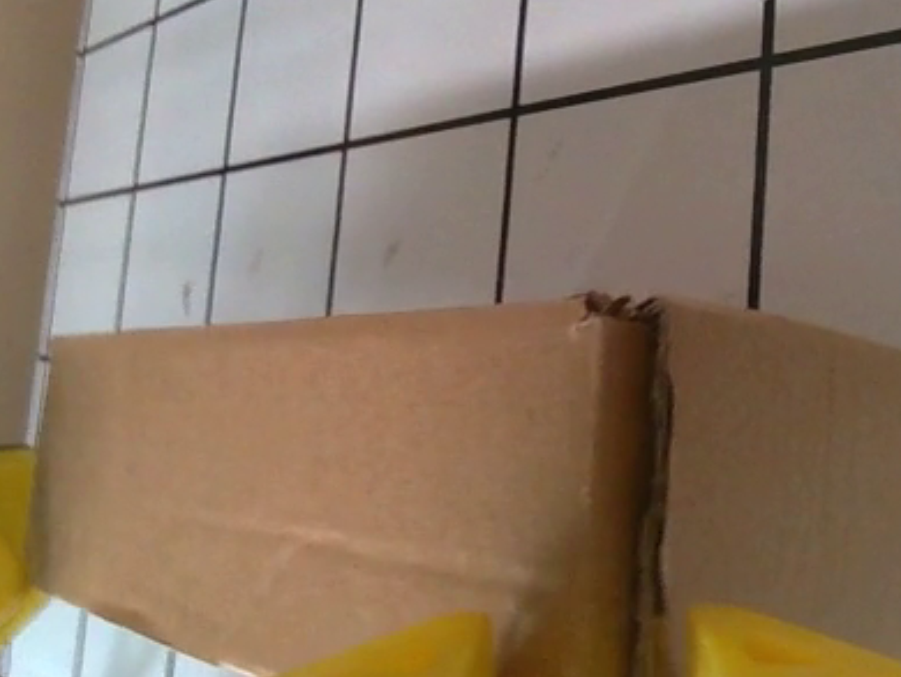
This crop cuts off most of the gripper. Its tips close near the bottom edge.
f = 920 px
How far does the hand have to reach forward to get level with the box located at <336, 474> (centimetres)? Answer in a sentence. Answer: Ignoring sideways offset, the box located at <336, 474> is ahead of the fingertips along the gripper's axis by 2.9 centimetres.
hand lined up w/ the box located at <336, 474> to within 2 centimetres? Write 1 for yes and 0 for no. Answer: 0
